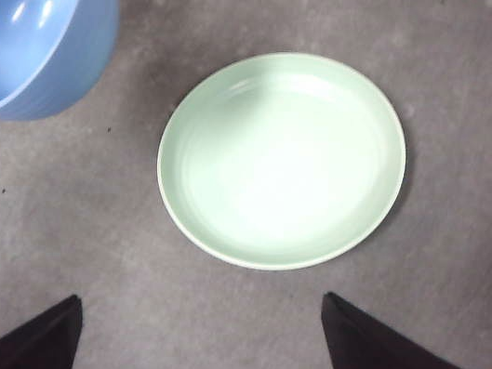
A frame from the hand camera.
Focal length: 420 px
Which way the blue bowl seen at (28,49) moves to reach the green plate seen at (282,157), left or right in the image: right.
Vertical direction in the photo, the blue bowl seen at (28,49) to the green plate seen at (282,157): down.
